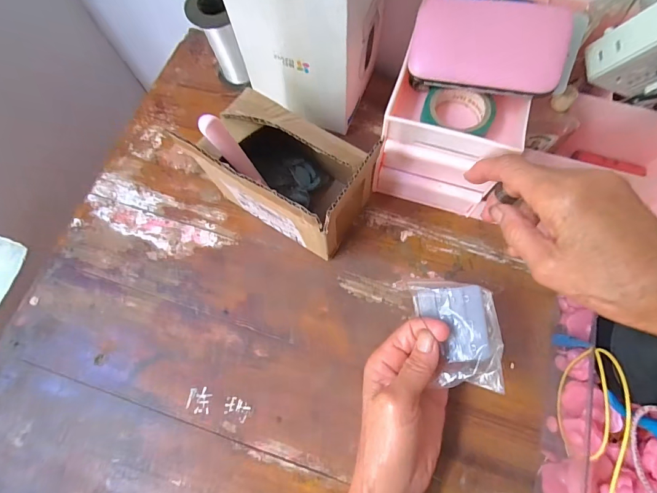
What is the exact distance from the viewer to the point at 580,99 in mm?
308

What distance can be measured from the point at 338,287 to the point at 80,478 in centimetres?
25.9

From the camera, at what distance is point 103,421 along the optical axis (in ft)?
1.041

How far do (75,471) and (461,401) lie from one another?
324 millimetres

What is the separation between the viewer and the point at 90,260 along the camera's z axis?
362 mm

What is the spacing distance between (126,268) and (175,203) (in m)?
0.078

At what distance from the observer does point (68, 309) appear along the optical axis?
0.343 metres

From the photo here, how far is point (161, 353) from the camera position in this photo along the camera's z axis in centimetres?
33.3

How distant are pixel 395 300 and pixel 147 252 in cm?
24.6

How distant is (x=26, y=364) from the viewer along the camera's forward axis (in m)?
0.337

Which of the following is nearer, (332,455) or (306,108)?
(332,455)

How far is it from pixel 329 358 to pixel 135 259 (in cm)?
21.1

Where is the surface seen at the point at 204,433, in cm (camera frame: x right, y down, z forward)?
(-10.4, 15.8, 31.2)

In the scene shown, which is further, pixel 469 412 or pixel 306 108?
pixel 306 108

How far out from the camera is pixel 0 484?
0.306 meters

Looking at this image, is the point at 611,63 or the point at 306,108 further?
the point at 306,108

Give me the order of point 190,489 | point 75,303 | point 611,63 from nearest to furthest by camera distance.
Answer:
point 611,63 → point 190,489 → point 75,303

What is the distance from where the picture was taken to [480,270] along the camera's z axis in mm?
341

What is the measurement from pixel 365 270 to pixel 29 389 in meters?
0.312

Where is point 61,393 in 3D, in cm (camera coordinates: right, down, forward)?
(-23.1, 12.8, 32.7)

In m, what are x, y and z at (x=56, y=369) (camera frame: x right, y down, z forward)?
(-0.240, 0.109, 0.334)

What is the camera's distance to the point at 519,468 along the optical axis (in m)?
0.290

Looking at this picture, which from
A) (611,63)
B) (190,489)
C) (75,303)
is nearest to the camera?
(611,63)
